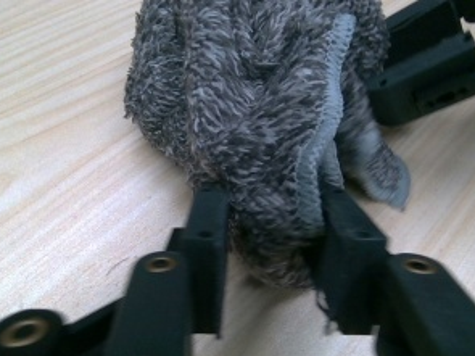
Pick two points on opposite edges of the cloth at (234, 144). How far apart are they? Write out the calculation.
Physical size: about 9.0 cm
Edges: (152, 144), (385, 144)
Size in pixels = 385 - 152 = 233 px
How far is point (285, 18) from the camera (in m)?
0.113
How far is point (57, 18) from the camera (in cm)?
19.4
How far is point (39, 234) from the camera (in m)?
0.128
